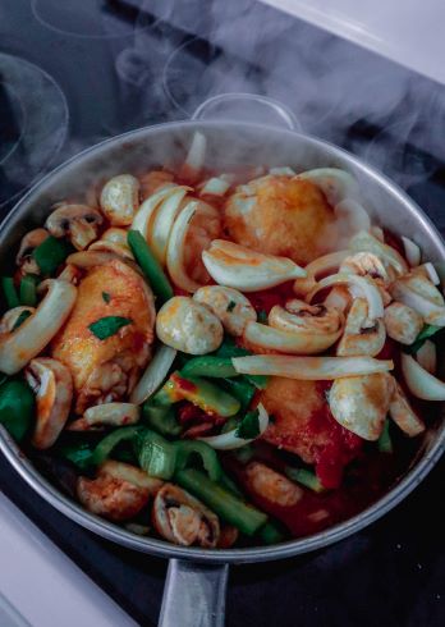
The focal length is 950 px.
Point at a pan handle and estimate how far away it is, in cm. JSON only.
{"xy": [247, 110], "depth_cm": 77.7}
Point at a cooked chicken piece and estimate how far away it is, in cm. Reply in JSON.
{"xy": [113, 351], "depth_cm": 56.0}
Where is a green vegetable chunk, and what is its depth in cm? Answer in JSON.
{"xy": [221, 502], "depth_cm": 54.0}
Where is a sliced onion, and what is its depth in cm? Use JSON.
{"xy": [310, 366], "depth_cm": 56.2}
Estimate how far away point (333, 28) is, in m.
0.83
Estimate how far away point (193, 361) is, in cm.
55.9
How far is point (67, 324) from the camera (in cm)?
57.8
